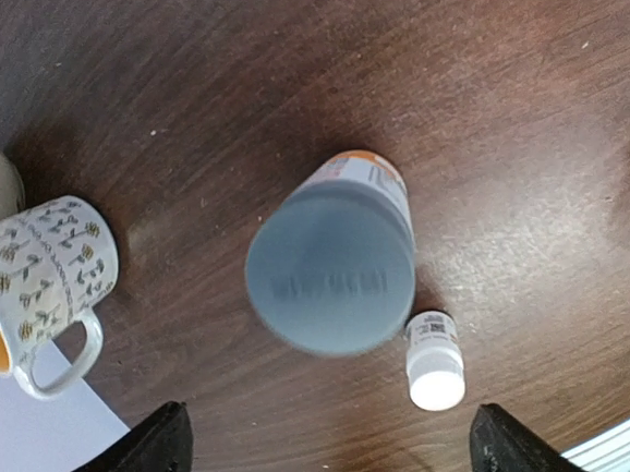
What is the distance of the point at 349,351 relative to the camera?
114mm

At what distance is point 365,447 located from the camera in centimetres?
28.0

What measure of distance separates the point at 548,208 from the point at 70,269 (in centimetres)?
29.7

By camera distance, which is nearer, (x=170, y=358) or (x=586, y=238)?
(x=586, y=238)

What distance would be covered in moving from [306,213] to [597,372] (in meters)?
0.272

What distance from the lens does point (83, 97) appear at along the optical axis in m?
0.218

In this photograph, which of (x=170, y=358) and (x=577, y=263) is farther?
(x=170, y=358)

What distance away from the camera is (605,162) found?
6.53 inches

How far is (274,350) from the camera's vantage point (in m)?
0.258

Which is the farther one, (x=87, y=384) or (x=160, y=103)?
(x=87, y=384)

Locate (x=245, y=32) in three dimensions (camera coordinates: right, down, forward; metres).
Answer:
(-0.040, -0.115, 0.184)

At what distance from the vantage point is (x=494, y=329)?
217 mm

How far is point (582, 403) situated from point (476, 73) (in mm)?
268

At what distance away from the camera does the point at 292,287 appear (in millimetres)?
108

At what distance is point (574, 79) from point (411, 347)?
7.14 inches

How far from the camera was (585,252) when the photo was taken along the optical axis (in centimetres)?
18.7

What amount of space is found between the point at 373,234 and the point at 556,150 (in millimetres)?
148

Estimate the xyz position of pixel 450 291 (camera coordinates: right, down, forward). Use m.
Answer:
(0.084, 0.034, 0.215)

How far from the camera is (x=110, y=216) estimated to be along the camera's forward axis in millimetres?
247

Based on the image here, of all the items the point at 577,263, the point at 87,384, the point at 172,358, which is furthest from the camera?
the point at 87,384

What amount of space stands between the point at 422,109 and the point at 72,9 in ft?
0.845

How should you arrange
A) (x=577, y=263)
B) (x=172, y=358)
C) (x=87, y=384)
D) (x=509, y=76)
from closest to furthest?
(x=509, y=76)
(x=577, y=263)
(x=172, y=358)
(x=87, y=384)

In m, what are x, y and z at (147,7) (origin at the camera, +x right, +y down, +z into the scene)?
(-0.108, -0.146, 0.187)
